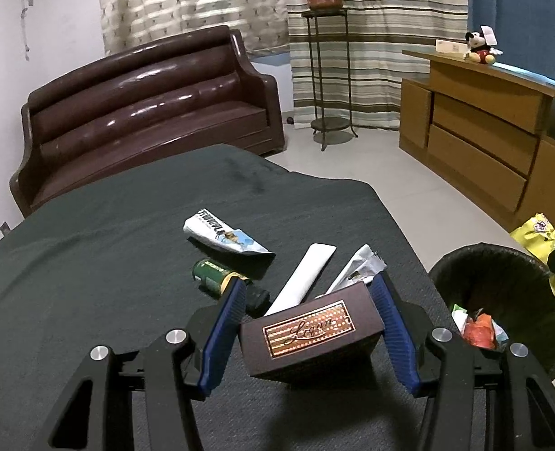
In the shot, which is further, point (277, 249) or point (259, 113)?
point (259, 113)

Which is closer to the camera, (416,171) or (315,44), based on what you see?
(416,171)

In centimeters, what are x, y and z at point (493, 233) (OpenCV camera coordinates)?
(92.1, 4.5, 93.3)

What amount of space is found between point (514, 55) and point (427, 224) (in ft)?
3.570

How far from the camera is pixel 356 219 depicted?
10.77 inches

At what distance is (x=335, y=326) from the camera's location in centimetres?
9.8

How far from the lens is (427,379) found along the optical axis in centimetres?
5.8

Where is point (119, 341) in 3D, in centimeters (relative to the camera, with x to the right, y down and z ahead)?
(-13.6, 9.8, 19.3)

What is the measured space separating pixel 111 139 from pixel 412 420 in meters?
2.060

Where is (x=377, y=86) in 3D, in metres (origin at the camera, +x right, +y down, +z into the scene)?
(0.698, -0.993, 1.713)

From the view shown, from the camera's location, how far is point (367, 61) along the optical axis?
1635 millimetres

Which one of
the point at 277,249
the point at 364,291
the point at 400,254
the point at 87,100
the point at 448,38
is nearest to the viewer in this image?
the point at 364,291

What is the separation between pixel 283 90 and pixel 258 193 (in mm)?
2042

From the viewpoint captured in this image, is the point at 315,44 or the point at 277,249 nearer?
the point at 277,249

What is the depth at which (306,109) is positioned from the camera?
2.037 metres

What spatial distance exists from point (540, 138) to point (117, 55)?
8.060 ft

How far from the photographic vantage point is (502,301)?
1.082 feet

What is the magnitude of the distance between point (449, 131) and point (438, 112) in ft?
0.393

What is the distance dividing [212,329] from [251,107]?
1799 mm

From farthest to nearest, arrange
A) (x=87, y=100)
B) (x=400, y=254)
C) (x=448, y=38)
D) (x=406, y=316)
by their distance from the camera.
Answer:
(x=87, y=100), (x=448, y=38), (x=400, y=254), (x=406, y=316)

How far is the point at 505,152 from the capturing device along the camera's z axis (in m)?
0.802

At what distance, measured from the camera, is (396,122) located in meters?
1.845

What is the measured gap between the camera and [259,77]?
1.564 meters
